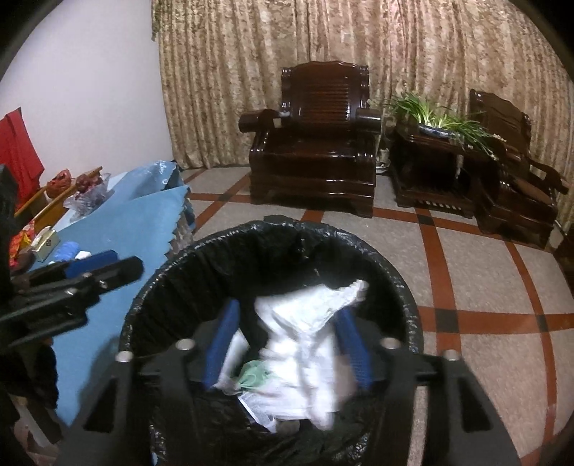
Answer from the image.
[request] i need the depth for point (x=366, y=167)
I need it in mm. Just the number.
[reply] 1109
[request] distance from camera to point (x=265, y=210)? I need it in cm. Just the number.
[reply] 142.7
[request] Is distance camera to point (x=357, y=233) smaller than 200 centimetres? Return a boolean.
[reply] true
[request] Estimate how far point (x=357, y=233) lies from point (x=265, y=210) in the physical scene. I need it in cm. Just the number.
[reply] 61.0
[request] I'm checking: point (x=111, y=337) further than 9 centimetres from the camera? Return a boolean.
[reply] true
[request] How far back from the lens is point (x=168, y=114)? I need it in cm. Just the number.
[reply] 206.0
